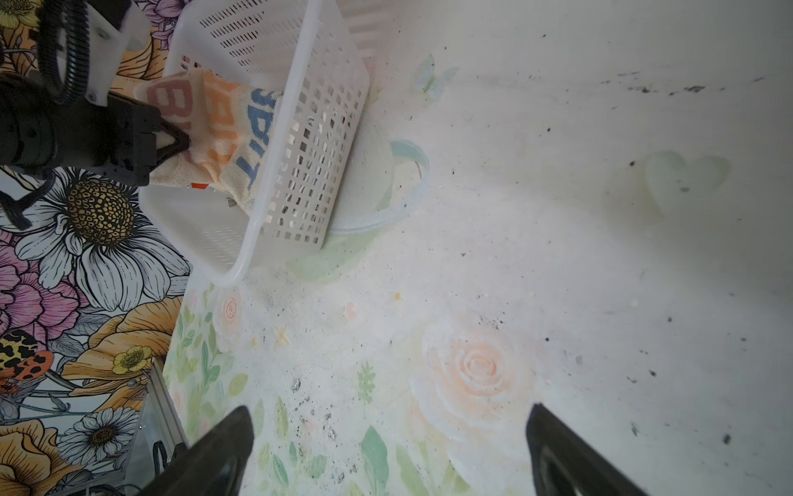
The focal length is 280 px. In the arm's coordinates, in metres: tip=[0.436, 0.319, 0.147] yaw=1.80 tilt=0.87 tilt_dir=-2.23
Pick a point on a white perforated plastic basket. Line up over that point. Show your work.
White perforated plastic basket: pixel (300, 141)
Going straight down, the gripper lands at: (495, 363)
Offset right in the image ~ -0.118 m
Offset up in the image ~ 0.161 m
Image right, in the arm's axes = (cos(yaw), sin(yaw)) = (cos(1.80), sin(1.80)) = (-0.227, 0.974)
Image up, in the arm's axes = (-sin(yaw), cos(yaw)) = (-0.974, -0.227)
Move = offset right * image right + offset up * image up = -0.118 * (-0.227, 0.974) + 0.161 * (-0.974, -0.227) = (-0.130, -0.151) m
New position = tip + move = (0.436, 0.319) + (-0.130, -0.151) = (0.306, 0.168) m
Length of the move = sqrt((-0.130)**2 + (-0.151)**2) = 0.199 m
Lined up already (within 0.02 m)? 0.199 >= 0.02, so no
